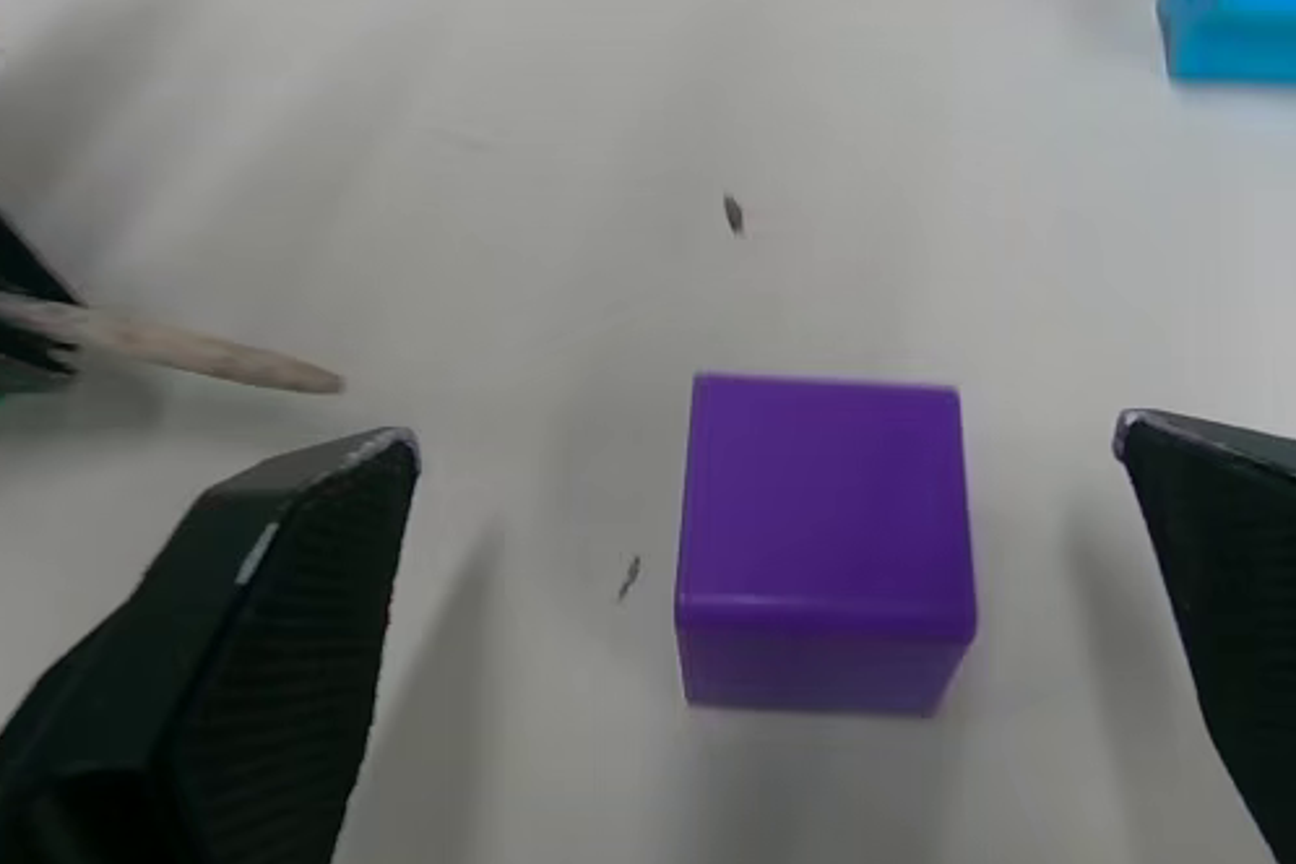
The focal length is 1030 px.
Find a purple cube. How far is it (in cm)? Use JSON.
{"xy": [823, 566], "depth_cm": 9.5}
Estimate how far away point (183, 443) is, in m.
0.141
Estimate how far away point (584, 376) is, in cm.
14.4
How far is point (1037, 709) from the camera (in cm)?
11.4
